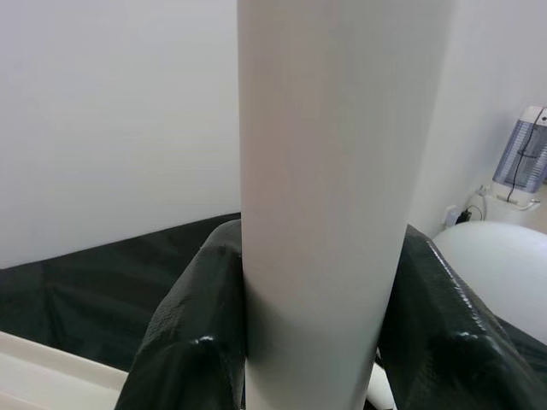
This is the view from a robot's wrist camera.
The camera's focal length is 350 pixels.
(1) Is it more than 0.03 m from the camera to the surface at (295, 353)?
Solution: Yep.
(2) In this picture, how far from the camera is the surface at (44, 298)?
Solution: Approx. 0.442 m.
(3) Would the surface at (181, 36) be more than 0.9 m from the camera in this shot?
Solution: Nope.
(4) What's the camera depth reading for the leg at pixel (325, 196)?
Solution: Approx. 0.056 m.
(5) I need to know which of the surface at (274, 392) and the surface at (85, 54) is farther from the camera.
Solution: The surface at (85, 54).
